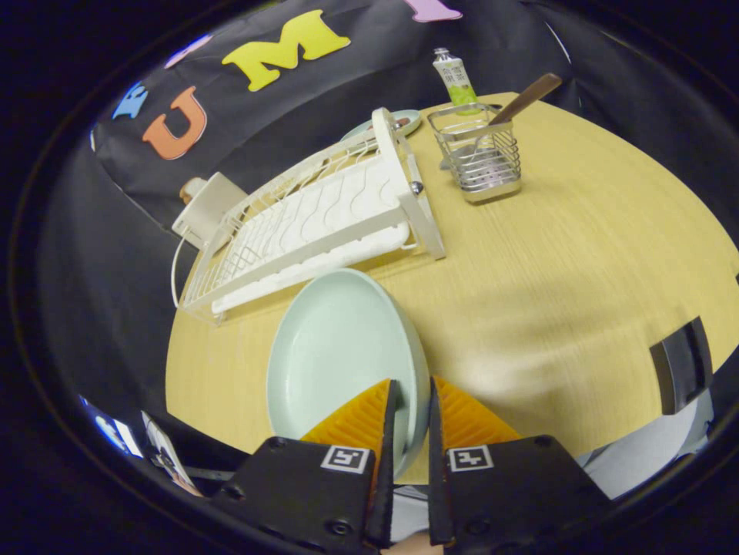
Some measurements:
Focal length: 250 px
- Okay, the spot at (580, 213) versus the spot at (552, 125): which one's closer to the camera?
- The spot at (580, 213)
- Which object has the greater depth, the white dish rack at pixel (313, 220) or the spot at (492, 165)?
- The white dish rack at pixel (313, 220)
- Compute the depth of the spot at (379, 391) in camera coordinates. No need to be exact. Write numbers in words.
- Five inches
- What is the direct line distance between the white dish rack at pixel (313, 220) and the spot at (477, 241)? No need to be exact. Write numbers in words.
- Eleven inches
